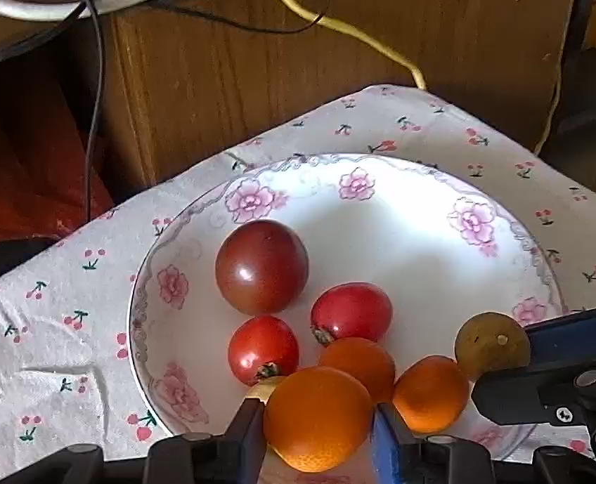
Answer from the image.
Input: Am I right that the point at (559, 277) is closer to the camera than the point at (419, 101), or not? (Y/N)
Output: Y
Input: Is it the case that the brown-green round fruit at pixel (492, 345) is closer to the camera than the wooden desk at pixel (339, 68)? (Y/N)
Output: Y
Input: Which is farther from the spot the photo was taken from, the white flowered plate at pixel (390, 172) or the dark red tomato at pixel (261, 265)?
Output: white flowered plate
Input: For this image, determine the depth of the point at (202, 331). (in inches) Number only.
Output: 8.9
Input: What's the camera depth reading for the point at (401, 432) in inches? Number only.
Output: 4.7
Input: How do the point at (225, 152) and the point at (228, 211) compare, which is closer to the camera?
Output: point at (228, 211)
